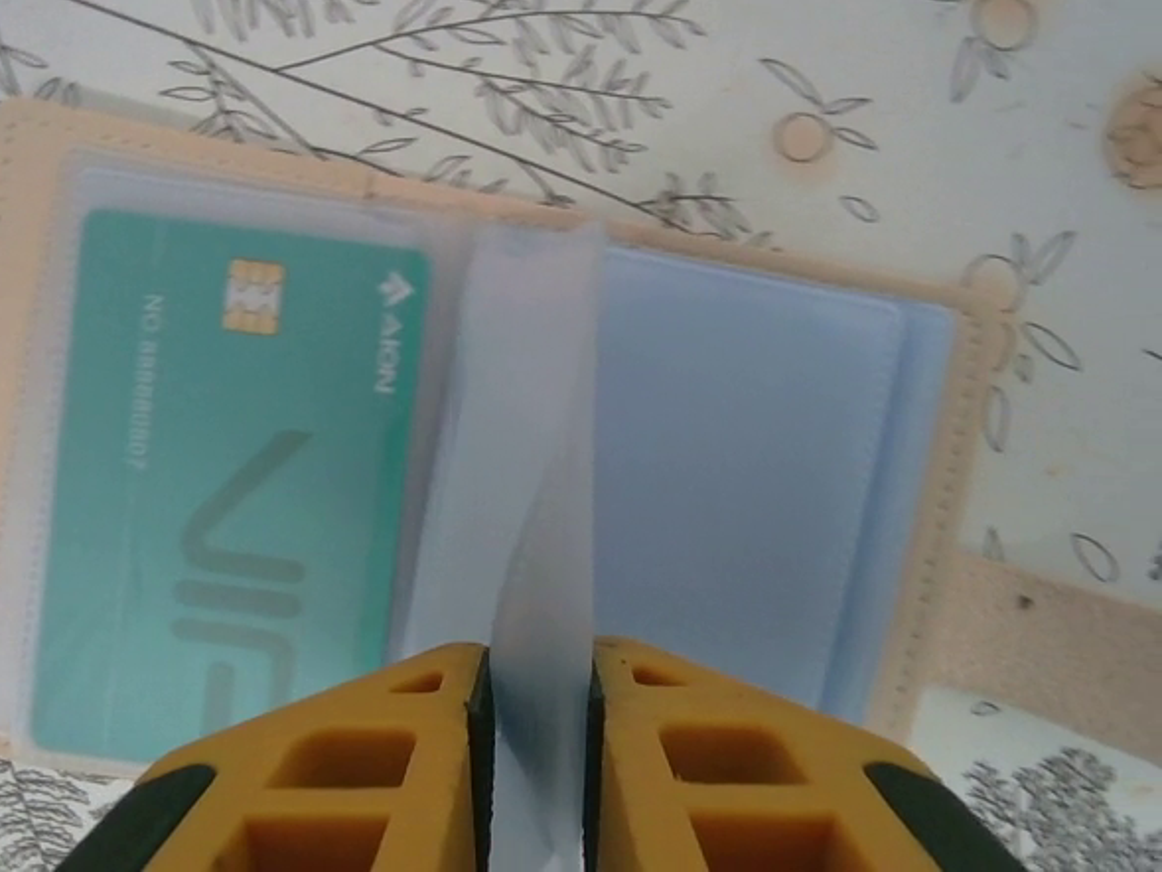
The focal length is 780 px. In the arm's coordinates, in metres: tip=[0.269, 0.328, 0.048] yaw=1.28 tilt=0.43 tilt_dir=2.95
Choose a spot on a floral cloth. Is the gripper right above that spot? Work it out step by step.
Floral cloth: pixel (1123, 320)
Going straight down, the gripper lands at: (537, 680)
Offset right in the image: about 0.095 m
Offset up in the image: about 0.045 m
Image right, in the arm's axes = (cos(yaw), sin(yaw)) = (cos(1.28), sin(1.28)) = (0.287, 0.958)
Image up, in the arm's axes = (-sin(yaw), cos(yaw)) = (-0.958, 0.287)
Move = offset right * image right + offset up * image up = 0.095 * (0.287, 0.958) + 0.045 * (-0.958, 0.287) = (-0.016, 0.104) m
New position = tip + move = (0.269, 0.328) + (-0.016, 0.104) = (0.253, 0.432) m
Distance to move = sqrt((-0.016)^2 + 0.104^2) = 0.105 m
Lined up (within 0.02 m)? 0.105 >= 0.02, so no
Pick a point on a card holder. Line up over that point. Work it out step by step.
Card holder: pixel (748, 460)
Going straight down, the gripper lands at: (537, 680)
Offset right in the image: about 0.034 m
Offset up in the image: about 0.023 m
Image right, in the arm's axes = (cos(yaw), sin(yaw)) = (cos(1.28), sin(1.28)) = (0.287, 0.958)
Image up, in the arm's axes = (-sin(yaw), cos(yaw)) = (-0.958, 0.287)
Move = offset right * image right + offset up * image up = 0.034 * (0.287, 0.958) + 0.023 * (-0.958, 0.287) = (-0.012, 0.039) m
New position = tip + move = (0.269, 0.328) + (-0.012, 0.039) = (0.257, 0.367) m
Distance to move = sqrt((-0.012)^2 + 0.039^2) = 0.041 m
Already lined up (within 0.02 m)? 0.041 >= 0.02, so no
